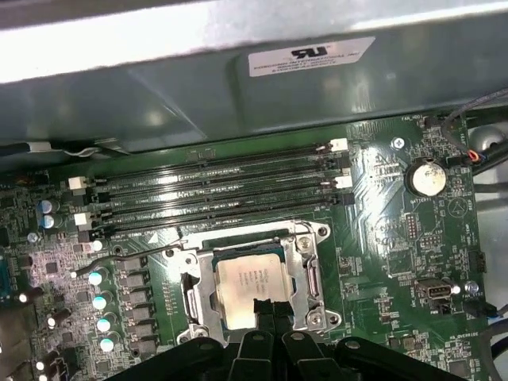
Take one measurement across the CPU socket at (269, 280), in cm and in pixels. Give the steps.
True size ~ 8.3 cm
Edges: (183, 292), (319, 274)
Size in the image = sqrt((319 - 183)**2 + (292 - 274)**2) = 137 px
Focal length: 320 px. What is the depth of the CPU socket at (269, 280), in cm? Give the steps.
Distance = focal length * true size / size in the image = 320 * 8.3 / 137 = 19.4 cm
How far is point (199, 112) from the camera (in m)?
0.123
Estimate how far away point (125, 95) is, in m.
0.094
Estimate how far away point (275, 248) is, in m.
0.189
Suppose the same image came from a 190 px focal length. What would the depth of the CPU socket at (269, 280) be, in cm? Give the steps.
Distance = focal length * true size / size in the image = 190 * 8.3 / 137 = 11.5 cm
